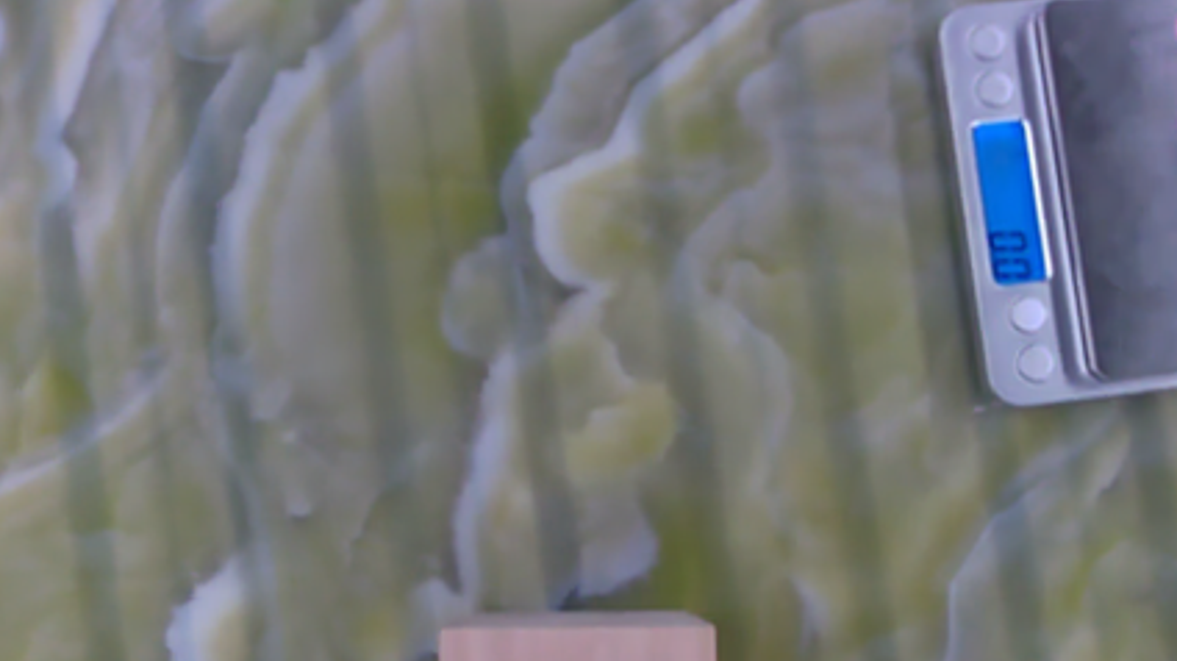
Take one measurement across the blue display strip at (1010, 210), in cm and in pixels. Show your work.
Physical size: about 4.2 cm
Edge pixels: (999, 124), (1020, 281)
Apparent size = sqrt((1020 - 999)^2 + (281 - 124)^2) = 158 px
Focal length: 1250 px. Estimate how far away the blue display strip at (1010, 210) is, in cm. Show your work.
Distance = focal length * physical size / apparent size = 1250 * 4.2 / 158 = 33.2 cm
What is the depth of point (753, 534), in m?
0.333
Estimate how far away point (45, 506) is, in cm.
32.9
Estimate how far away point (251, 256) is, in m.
0.334
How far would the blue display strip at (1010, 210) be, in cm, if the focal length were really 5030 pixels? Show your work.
Distance = focal length * physical size / apparent size = 5030 * 4.2 / 158 = 133.7 cm
